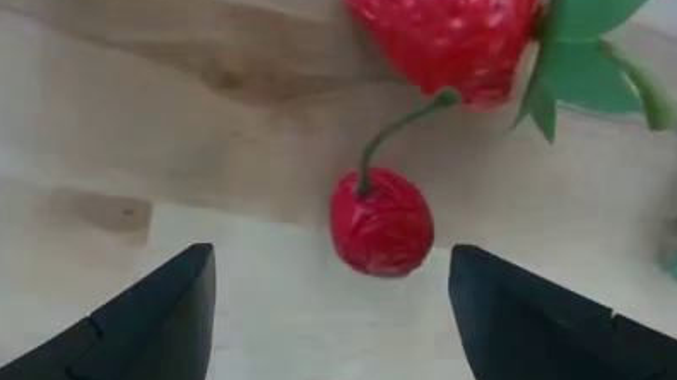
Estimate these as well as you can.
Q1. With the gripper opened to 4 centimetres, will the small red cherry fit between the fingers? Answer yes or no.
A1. yes

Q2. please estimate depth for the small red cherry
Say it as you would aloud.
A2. eleven centimetres

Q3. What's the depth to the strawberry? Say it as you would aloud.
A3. eight centimetres

